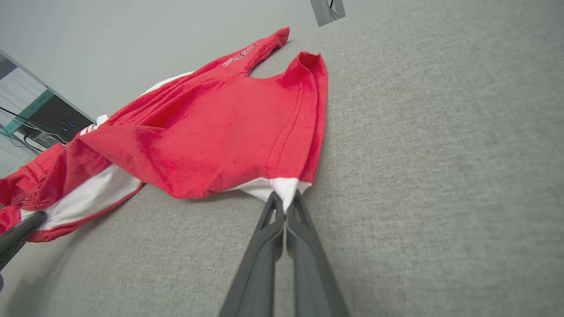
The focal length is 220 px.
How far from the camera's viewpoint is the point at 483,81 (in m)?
0.111

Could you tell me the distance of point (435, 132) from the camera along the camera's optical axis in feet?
0.347

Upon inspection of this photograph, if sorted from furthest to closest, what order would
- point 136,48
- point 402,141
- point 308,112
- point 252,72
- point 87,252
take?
point 136,48
point 252,72
point 87,252
point 308,112
point 402,141

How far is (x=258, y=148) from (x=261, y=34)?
557 mm

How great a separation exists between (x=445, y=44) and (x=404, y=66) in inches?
1.23

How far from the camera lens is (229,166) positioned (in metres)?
0.133

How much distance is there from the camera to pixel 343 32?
8.69 inches

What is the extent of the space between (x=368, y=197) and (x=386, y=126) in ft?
0.150

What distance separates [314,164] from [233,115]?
85mm

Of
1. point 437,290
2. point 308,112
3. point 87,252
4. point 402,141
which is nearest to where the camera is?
point 437,290

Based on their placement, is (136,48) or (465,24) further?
(136,48)

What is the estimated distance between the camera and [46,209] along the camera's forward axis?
0.190m

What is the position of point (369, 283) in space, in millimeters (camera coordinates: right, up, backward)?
(34, -42, -82)

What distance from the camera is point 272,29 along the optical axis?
1.804 ft

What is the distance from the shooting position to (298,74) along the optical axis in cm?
16.4

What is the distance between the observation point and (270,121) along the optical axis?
5.75 inches

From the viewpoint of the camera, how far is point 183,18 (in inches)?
21.93

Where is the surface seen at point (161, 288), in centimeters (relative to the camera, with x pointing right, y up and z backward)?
(-7.0, -6.6, -12.3)

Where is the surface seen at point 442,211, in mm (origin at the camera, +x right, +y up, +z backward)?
(64, -14, -84)

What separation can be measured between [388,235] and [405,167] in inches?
1.36

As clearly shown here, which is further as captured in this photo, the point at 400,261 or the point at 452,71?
the point at 452,71

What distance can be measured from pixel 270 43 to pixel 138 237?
25.0 centimetres

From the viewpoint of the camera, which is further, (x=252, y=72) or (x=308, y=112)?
(x=252, y=72)
